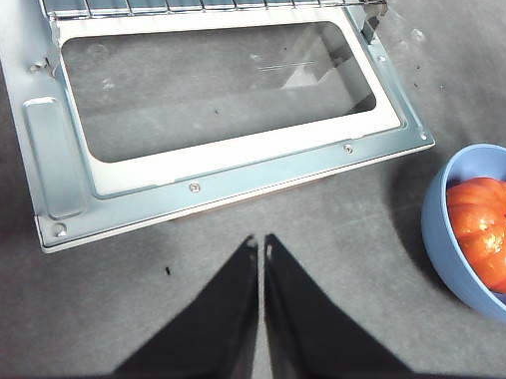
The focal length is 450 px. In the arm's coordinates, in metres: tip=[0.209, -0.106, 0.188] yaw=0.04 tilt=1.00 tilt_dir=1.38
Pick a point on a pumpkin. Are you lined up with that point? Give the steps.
Pumpkin: pixel (501, 234)
Where the gripper would land, going straight down: (164, 354)
Error right in the image ≈ 0.215 m
Error up in the image ≈ 0.079 m
Image right, in the arm's axes = (cos(yaw), sin(yaw)) = (cos(0.04), sin(0.04)) = (0.999, 0.040)
Image up, in the arm's axes = (-sin(yaw), cos(yaw)) = (-0.040, 0.999)
Move = error right * image right + error up * image up = 0.215 * (0.999, 0.040) + 0.079 * (-0.040, 0.999) = (0.212, 0.088) m
Goal = tip + move = (0.209, -0.106) + (0.212, 0.088) = (0.421, -0.018) m
Distance to move = sqrt(0.212^2 + 0.088^2) = 0.230 m
Lined up (within 0.02 m)? 0.230 >= 0.02, so no
